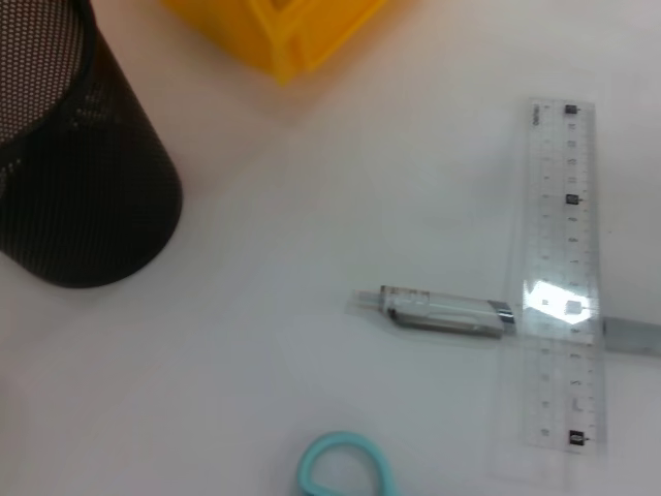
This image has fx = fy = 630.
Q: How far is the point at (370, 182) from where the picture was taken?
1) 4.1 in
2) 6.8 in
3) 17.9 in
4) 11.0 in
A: 4)
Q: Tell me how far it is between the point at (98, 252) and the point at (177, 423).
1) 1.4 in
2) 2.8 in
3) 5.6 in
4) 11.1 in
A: 2)
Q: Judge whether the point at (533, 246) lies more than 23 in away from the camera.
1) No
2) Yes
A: 1)
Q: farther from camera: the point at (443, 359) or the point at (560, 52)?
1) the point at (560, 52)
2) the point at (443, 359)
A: 1)
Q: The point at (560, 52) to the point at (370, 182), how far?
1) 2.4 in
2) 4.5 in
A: 2)
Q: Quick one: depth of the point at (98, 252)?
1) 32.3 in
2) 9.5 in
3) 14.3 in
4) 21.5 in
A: 2)
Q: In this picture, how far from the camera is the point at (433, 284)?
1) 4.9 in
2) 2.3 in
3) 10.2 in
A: 3)
